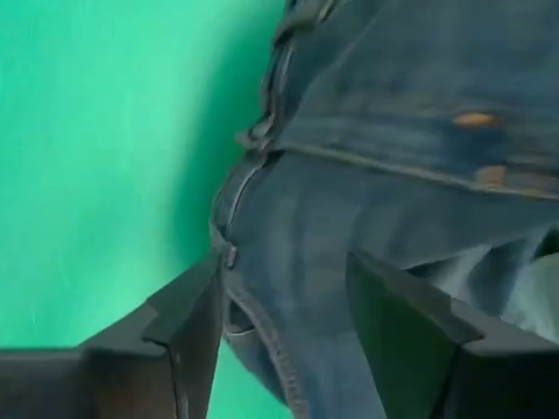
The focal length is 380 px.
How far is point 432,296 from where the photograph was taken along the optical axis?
0.08m

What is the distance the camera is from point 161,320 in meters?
0.06

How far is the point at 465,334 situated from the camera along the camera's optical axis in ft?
0.21

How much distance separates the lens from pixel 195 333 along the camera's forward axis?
7.1 cm

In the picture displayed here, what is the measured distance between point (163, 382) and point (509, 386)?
0.152 ft

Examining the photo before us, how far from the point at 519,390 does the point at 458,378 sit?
1.2 cm

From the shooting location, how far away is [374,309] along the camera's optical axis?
87mm

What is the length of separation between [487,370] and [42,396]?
0.181ft

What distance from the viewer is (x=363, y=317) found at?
0.306 feet

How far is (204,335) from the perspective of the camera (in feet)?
0.26

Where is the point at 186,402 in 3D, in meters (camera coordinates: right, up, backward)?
(-0.017, -0.035, -0.067)

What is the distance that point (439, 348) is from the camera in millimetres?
64

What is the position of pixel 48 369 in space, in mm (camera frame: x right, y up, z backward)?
(-21, -15, -32)

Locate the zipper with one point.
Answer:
[231,256]
